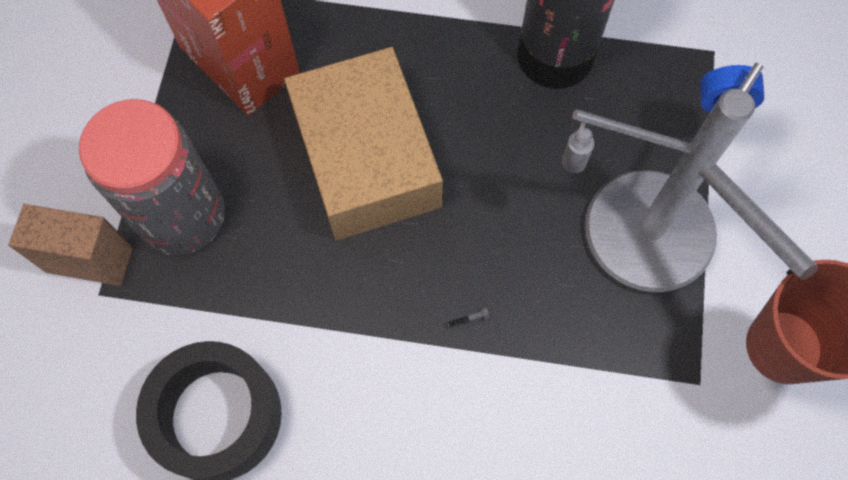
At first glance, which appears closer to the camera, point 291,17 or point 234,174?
point 234,174

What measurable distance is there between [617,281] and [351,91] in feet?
0.96

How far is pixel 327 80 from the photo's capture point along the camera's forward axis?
775mm

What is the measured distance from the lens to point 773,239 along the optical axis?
581 mm

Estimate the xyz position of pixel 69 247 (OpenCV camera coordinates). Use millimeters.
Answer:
(-293, 6, 707)

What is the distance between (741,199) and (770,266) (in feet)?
0.67

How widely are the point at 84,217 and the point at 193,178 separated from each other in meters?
0.10

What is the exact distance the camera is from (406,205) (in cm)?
76.6

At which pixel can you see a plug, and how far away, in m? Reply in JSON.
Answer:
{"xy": [578, 151], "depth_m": 0.621}

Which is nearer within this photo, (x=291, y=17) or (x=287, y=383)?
(x=287, y=383)

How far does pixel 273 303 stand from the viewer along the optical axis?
769 mm

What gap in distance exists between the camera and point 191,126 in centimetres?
83.0

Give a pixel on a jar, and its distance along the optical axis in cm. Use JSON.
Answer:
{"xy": [152, 176], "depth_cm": 64.4}

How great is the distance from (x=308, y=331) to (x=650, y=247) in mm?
316

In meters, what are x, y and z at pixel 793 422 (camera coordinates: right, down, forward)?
(0.316, 0.156, 0.732)

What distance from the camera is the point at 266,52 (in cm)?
77.6

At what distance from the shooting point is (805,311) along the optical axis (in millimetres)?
656

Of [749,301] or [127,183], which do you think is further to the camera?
[749,301]

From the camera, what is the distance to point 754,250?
0.79 metres
